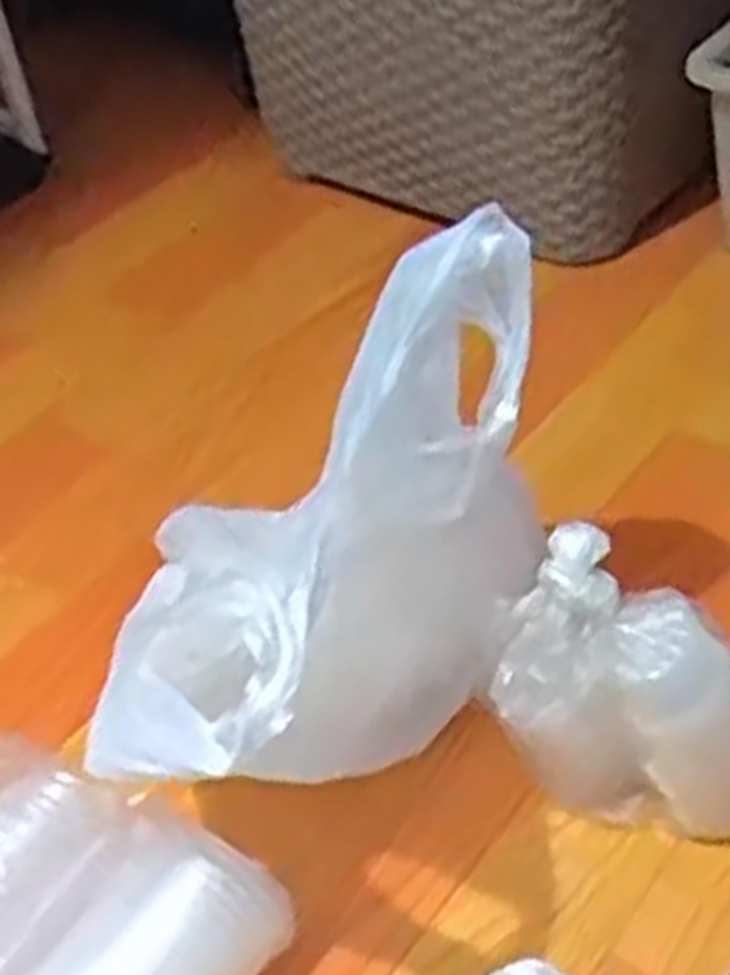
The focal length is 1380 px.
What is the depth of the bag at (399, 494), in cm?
65.3
